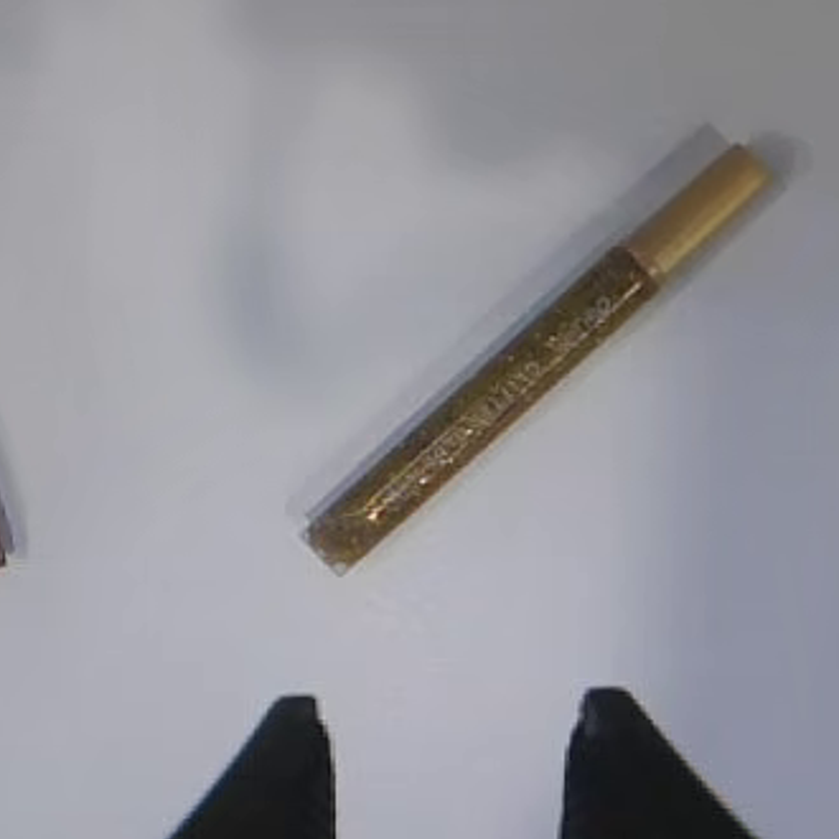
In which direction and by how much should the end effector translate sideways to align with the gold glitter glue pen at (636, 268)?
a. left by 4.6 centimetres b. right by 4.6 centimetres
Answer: b
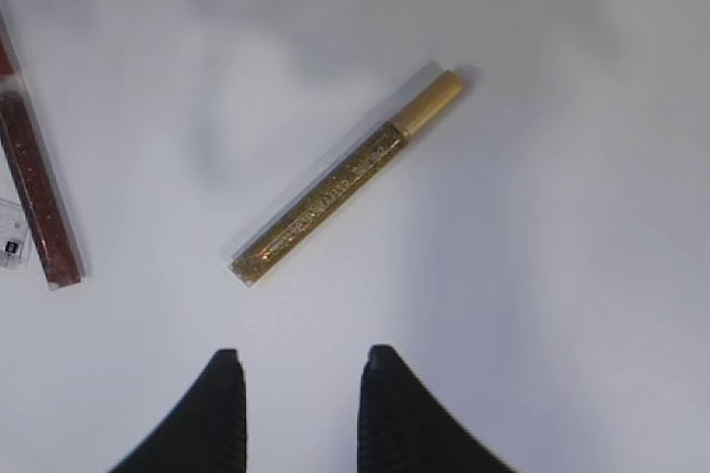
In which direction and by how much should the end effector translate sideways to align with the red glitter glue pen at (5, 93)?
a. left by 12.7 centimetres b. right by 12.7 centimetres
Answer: a
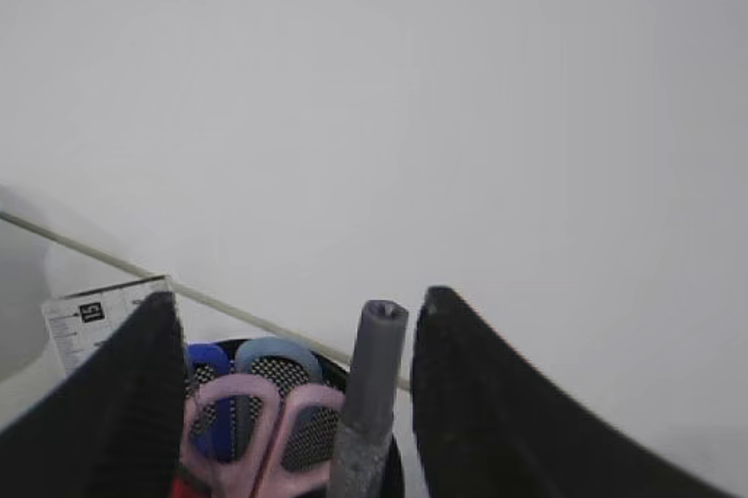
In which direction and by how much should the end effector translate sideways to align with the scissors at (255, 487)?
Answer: left by 1.0 centimetres
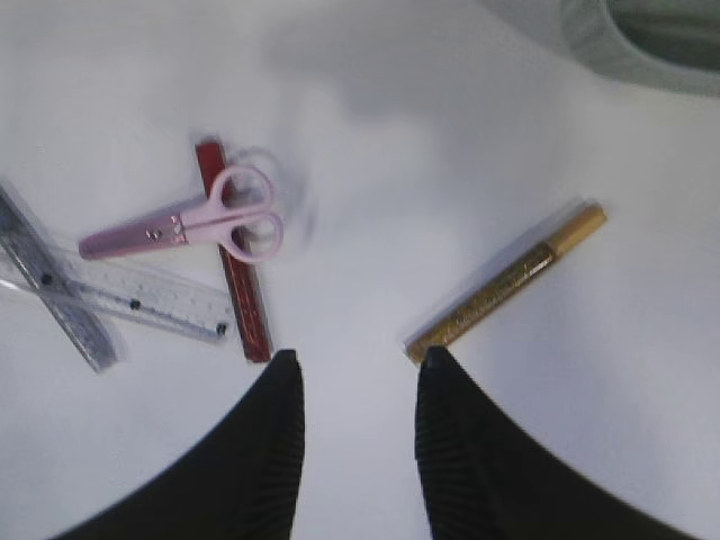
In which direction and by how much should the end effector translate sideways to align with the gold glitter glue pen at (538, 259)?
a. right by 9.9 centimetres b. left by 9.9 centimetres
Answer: a
